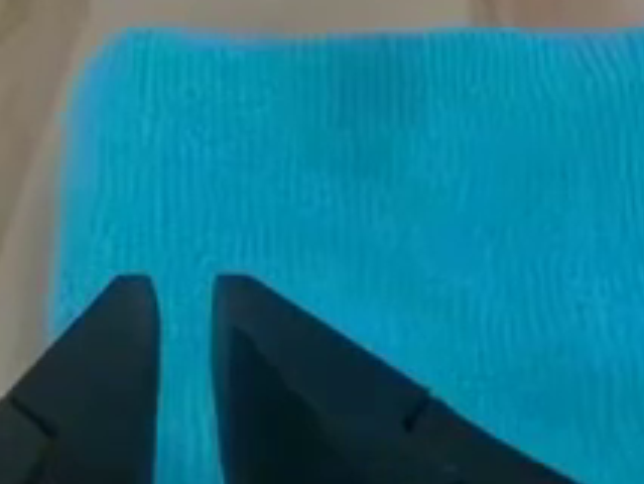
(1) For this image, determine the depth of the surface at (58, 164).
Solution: 19.1 cm
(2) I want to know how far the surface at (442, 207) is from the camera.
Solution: 19.0 cm
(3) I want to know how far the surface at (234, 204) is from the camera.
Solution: 17.9 cm
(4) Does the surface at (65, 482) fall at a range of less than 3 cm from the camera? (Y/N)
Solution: N
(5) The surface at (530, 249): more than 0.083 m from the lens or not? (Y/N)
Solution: Y
